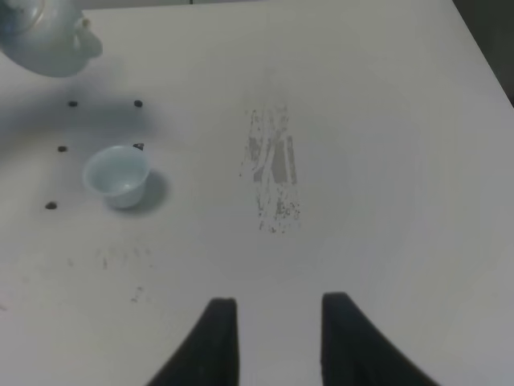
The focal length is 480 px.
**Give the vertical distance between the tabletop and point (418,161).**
0 mm

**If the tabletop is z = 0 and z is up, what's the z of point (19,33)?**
136 mm

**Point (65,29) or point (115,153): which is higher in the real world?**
point (65,29)

